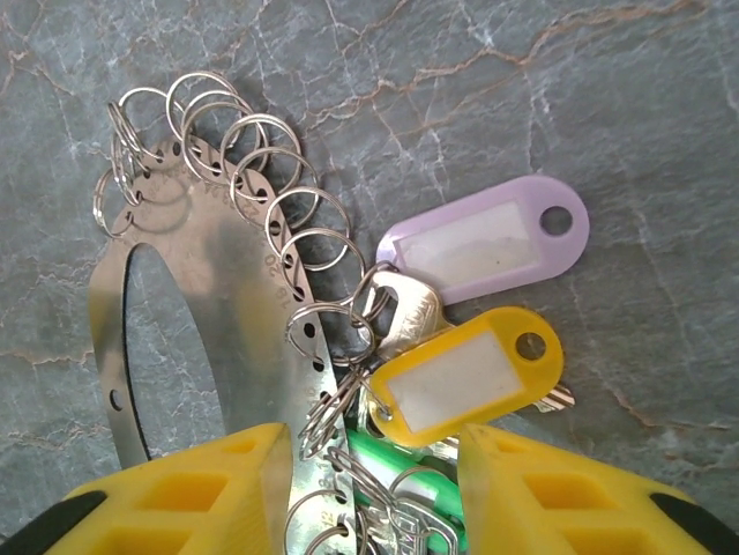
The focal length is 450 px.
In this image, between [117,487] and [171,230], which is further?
[171,230]

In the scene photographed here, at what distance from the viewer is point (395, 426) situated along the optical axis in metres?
0.111

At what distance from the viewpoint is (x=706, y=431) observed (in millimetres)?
86

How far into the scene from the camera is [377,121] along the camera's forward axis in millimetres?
111

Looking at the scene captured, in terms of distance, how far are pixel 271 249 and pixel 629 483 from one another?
0.316 feet

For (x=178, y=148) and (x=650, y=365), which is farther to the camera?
(x=178, y=148)

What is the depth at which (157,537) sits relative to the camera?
0.059m

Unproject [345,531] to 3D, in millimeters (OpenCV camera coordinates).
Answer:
(-8, 73, 128)

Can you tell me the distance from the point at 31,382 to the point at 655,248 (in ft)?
0.841

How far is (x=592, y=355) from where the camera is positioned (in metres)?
0.094

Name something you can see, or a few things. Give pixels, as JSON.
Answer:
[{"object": "keyring", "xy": [214, 226]}]

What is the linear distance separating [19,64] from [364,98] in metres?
0.164

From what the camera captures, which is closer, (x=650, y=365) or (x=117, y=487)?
(x=117, y=487)

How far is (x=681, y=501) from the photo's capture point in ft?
0.202

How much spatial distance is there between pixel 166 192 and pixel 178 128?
0.070 feet

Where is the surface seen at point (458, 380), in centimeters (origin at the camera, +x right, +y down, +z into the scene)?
(2.0, 2.5, 10.5)

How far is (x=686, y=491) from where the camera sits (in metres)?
0.089

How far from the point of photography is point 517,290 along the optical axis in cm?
10.1
